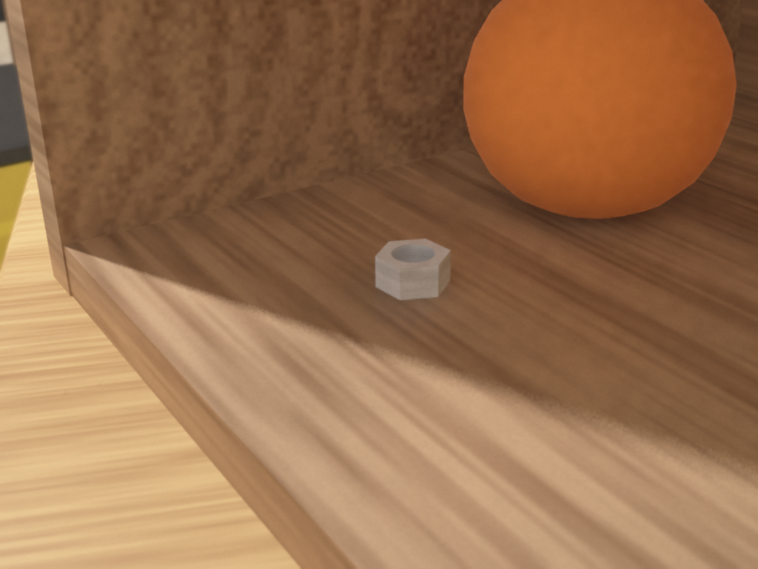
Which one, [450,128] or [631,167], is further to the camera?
[450,128]

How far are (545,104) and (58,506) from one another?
0.145 meters

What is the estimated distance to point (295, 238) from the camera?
0.280 m

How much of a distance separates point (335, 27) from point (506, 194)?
2.75 inches

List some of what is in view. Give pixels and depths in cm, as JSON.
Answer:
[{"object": "nut", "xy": [412, 275], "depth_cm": 24.3}]

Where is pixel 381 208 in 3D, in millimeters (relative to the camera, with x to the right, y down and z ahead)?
(1, -22, 298)

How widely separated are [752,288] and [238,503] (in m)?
0.133

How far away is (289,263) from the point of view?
0.873 ft

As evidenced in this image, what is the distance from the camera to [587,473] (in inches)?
7.28

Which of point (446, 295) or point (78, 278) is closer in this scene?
point (446, 295)

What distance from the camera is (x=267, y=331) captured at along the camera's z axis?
0.767 ft

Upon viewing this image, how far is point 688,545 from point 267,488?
0.074 metres

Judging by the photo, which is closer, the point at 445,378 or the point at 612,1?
the point at 445,378

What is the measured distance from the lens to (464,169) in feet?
1.070

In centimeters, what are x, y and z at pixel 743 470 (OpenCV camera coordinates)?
(6.5, 3.3, 18.5)

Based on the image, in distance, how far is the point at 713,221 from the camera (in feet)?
0.937

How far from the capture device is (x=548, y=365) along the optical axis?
21.8 cm

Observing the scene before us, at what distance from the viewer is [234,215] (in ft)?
0.969
